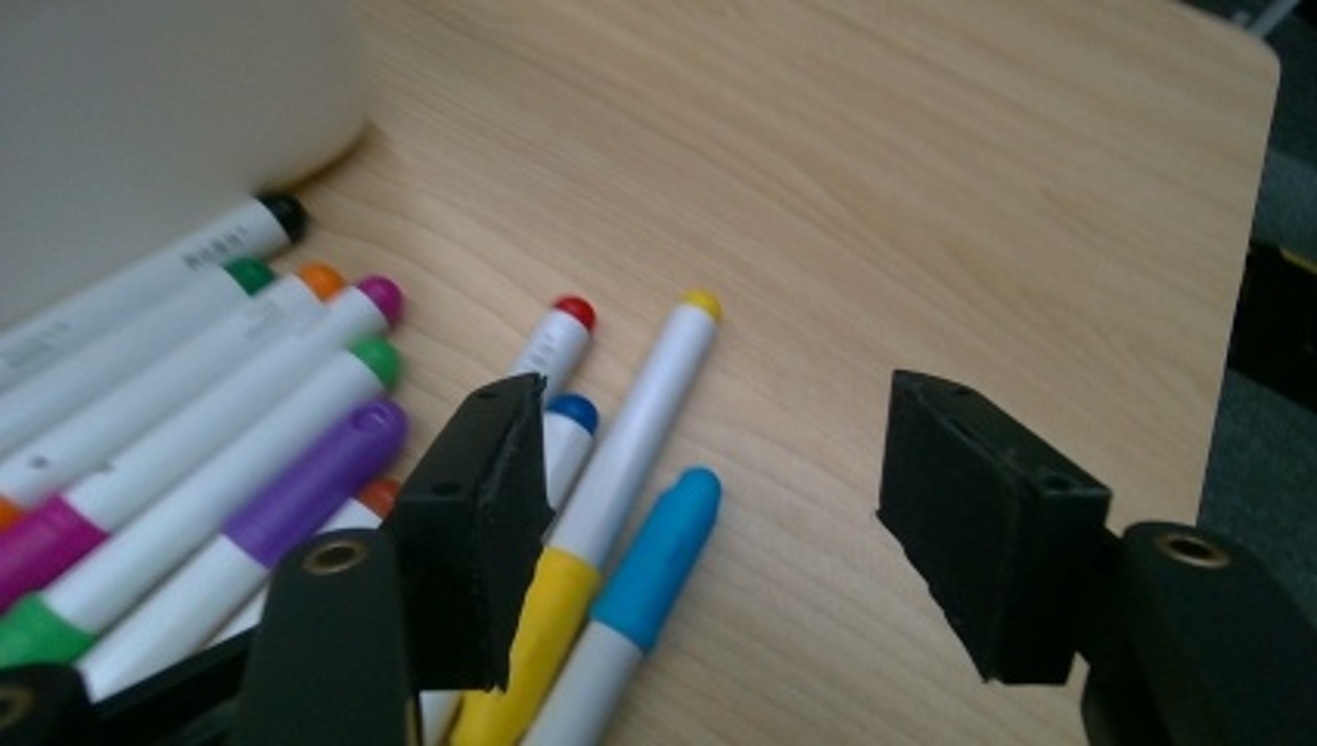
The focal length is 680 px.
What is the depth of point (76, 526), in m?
0.147
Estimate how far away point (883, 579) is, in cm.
18.2
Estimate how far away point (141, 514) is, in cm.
15.2
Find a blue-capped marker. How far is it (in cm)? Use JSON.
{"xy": [628, 613], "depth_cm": 15.3}
